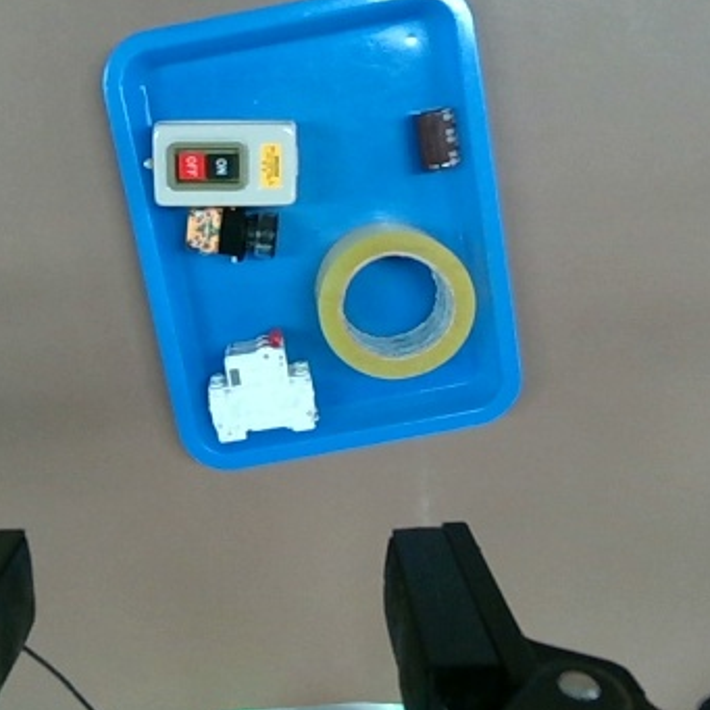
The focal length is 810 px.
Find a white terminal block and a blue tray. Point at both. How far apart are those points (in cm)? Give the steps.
White terminal block: pixel (209, 163), depth ≈ 55.3 cm
Blue tray: pixel (348, 63), depth ≈ 59.3 cm
Difference across the image ≈ 12.7 cm
Depth difference = 59.3 - 55.3 = 4.0 cm
Straight-line distance = √(difference across the image² + depth difference²) = √(12.7² + 4.0²) = 13.3 cm
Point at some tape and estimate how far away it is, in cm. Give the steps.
Location: (409, 355)
Edges: (317, 300), (475, 300)
Size in the image = 475 - 317 = 158 px
Real size ≈ 11.3 cm
Distance from the camera = focal length × real size / size in the image = 810 × 11.3 / 158 = 57.9 cm
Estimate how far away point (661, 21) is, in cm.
58.7
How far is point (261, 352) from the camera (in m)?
0.607
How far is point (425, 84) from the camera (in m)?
0.596
